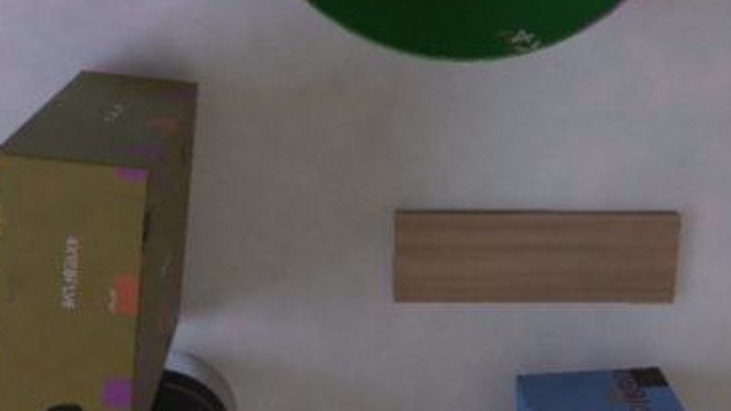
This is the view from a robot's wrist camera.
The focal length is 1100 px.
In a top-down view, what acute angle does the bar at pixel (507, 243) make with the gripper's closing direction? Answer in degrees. Approximately 0°
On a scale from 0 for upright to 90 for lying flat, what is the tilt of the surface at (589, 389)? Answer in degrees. Approximately 0°
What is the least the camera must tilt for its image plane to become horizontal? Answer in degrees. Approximately 19°
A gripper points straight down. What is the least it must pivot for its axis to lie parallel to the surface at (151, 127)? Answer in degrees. Approximately 0°
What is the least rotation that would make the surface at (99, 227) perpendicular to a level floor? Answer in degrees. Approximately 90°
